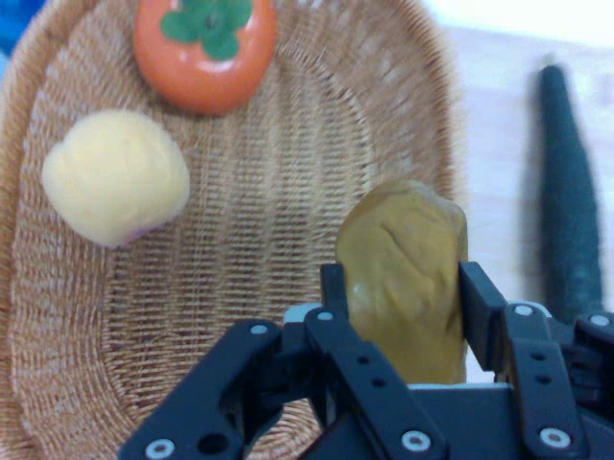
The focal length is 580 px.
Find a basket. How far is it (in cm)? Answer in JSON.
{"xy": [239, 192], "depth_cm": 37.9}
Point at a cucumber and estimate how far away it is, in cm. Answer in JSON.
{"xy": [568, 192], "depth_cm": 35.0}
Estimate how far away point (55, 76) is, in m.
0.349
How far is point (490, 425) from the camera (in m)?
0.105
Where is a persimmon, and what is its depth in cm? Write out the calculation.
Pixel: (204, 48)
Endpoints: (135, 57), (271, 57)
Apparent span = 271 − 135 = 136 px
Actual span ≈ 8.0 cm
Distance from the camera = focal length × actual span ÷ apparent span = 580 × 8.0 ÷ 136 = 34.1 cm
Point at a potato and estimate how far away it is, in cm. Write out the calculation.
Pixel: (409, 278)
Endpoints: (345, 282), (458, 282)
Apparent span = 458 − 345 = 113 px
Actual span ≈ 3.6 cm
Distance from the camera = focal length × actual span ÷ apparent span = 580 × 3.6 ÷ 113 = 18.5 cm
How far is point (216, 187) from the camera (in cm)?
38.0
